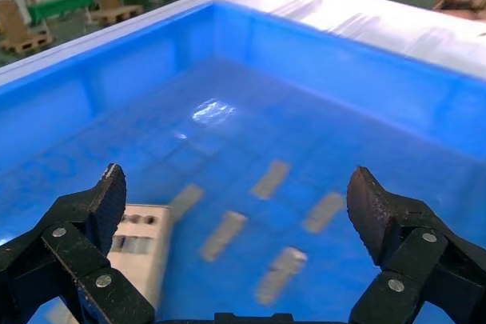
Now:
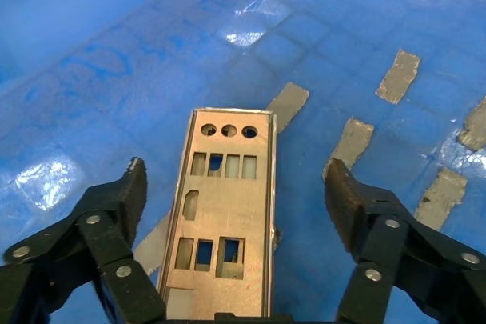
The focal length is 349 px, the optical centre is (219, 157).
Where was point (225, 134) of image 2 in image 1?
[132, 221]
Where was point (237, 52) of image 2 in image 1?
[155, 160]
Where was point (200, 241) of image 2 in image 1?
hidden
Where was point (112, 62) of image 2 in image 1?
[62, 166]
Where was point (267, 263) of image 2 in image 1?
hidden
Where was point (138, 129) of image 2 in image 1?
hidden
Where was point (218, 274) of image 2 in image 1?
hidden
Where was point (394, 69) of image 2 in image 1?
[268, 174]
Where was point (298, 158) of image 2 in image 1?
[187, 239]
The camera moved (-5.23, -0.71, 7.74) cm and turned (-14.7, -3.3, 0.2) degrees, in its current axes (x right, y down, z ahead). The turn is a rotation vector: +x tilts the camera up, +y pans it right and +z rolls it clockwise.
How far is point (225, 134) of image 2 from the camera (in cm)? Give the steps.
Same point in image 1: (132, 221)
Lens distortion: small
Without the rotation = (132, 221) rotated by (14.7, 3.3, -0.2) degrees = (154, 131)
Disparity in x = 154 - 225 = -71 px
Pixels from centre = 154 - 219 = -65 px
Depth = (focal length * move right - pixels from centre * move ahead) / disparity = (349 * (-5.23) - (-65) * 7.74) / (-71) = (-1825.27 - (-503.1)) / (-71) = -1322.17 / (-71) = 18.6 cm
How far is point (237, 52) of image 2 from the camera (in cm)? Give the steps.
Same point in image 1: (155, 160)
Lens distortion: small
Without the rotation = (155, 160) rotated by (14.7, 3.3, -0.2) degrees = (174, 69)
Disparity in x = 174 - 237 = -63 px
Pixels from centre = 174 - 219 = -45 px
Depth = (focal length * move right - pixels from centre * move ahead) / disparity = (349 * (-5.23) - (-45) * 7.74) / (-63) = (-1825.27 - (-348.3)) / (-63) = -1476.97 / (-63) = 23.4 cm
